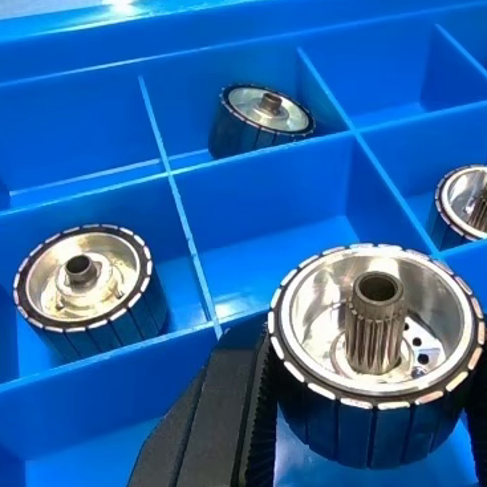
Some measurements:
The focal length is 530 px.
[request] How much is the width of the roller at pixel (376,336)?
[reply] Looks like 32 millimetres.
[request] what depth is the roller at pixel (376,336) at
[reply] Its depth is about 83 millimetres.
